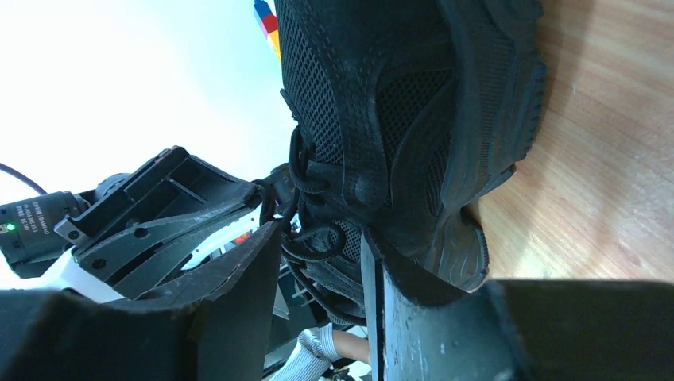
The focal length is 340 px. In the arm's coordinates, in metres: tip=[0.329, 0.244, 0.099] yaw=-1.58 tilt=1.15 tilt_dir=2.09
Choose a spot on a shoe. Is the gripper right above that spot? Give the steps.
Shoe: pixel (412, 90)
Going straight down, the gripper lands at: (330, 224)
Error right in the picture ≈ -0.016 m (measured parallel to the ground, though from here the point appears right of the landing spot)
Error up in the picture ≈ 0.064 m
Picture right, in the arm's axes = (cos(yaw), sin(yaw)) = (cos(-1.58), sin(-1.58)) = (-0.009, -1.000)
Picture up, in the arm's axes = (-sin(yaw), cos(yaw)) = (1.000, -0.009)
Move = error right × picture right + error up × picture up = -0.016 × (-0.009, -1.000) + 0.064 × (1.000, -0.009) = (0.064, 0.015) m
New position = tip + move = (0.329, 0.244) + (0.064, 0.015) = (0.393, 0.259) m
Distance to move = √(0.064² + 0.015²) = 0.066 m
Lined up (within 0.02 m)? 0.066 ≥ 0.02, so no
